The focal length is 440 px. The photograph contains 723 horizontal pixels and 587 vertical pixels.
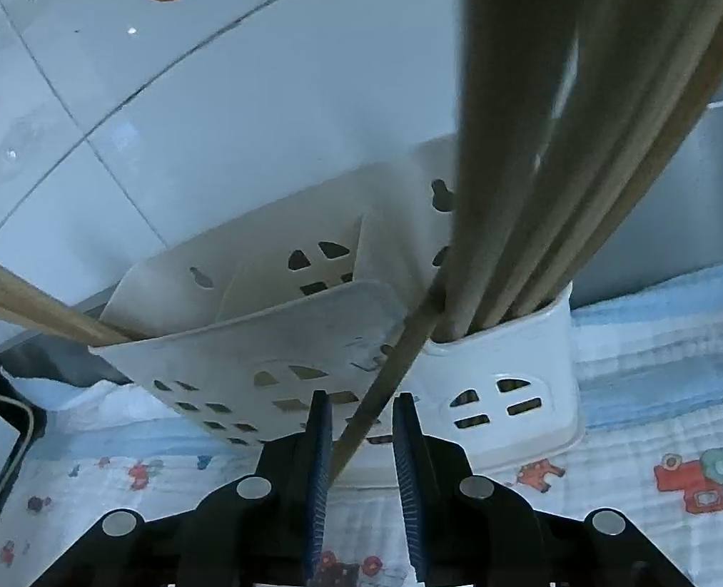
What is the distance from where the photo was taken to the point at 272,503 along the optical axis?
0.247 ft

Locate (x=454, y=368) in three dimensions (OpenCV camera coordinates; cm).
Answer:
(3.1, 2.5, 14.2)

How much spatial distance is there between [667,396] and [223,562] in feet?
0.691

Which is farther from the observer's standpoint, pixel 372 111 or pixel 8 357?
pixel 8 357

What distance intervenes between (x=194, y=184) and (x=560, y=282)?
219 millimetres

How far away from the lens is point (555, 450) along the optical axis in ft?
0.613

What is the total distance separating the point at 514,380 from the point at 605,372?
0.093m

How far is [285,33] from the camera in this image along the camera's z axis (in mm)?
183

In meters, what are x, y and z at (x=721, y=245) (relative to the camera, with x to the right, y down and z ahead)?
(0.208, -0.028, 0.190)

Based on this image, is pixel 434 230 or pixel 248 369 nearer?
pixel 248 369

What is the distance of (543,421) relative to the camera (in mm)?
170

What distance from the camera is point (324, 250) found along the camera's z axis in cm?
18.8

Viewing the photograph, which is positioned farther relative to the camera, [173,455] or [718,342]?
[173,455]

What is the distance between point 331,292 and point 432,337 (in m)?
0.034

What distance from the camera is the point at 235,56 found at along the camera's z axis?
19.4 centimetres

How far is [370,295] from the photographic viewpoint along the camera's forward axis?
11.7cm

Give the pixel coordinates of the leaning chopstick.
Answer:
[379, 403]

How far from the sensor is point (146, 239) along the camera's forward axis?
28.6 cm
